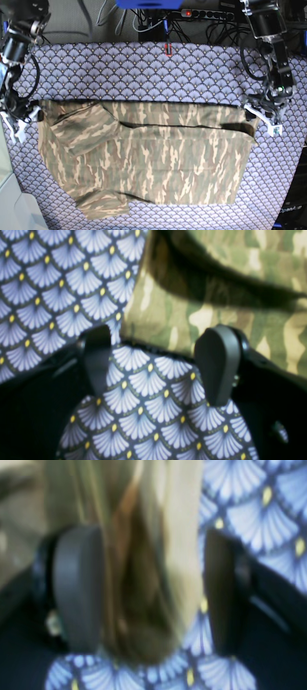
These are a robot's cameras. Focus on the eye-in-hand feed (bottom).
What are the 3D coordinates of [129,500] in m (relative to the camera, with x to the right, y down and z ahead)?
(-0.011, -0.035, 0.142)

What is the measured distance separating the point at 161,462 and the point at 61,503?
49mm

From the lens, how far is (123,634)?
14.8cm

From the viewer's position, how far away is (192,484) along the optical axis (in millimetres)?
136

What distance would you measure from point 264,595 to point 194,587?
0.221 ft

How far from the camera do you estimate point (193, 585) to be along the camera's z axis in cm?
14.4

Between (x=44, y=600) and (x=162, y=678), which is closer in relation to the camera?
(x=44, y=600)

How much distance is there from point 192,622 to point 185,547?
41 millimetres

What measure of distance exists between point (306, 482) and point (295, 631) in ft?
0.331

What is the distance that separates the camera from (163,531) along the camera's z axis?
141 millimetres

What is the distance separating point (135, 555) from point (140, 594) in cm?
1.8

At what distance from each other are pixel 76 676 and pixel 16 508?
0.293ft

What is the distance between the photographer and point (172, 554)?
0.141 meters

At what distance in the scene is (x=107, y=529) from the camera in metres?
0.144

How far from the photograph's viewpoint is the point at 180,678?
16.2 cm

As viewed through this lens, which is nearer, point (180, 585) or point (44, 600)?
point (44, 600)

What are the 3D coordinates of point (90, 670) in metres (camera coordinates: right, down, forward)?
(-0.033, 0.050, 0.162)

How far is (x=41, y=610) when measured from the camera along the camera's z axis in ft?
0.269

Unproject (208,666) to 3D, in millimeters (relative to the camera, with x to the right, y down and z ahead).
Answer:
(29, 47, 161)

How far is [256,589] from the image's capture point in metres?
0.080
